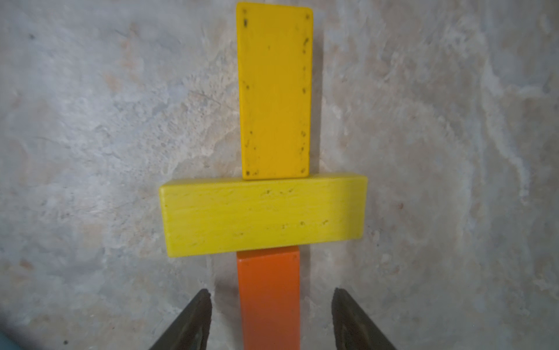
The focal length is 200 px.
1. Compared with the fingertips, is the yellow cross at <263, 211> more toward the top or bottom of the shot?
top
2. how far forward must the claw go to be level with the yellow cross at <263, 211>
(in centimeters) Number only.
0.8
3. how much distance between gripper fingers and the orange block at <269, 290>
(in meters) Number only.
0.005
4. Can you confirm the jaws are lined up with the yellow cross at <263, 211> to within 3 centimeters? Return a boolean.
false
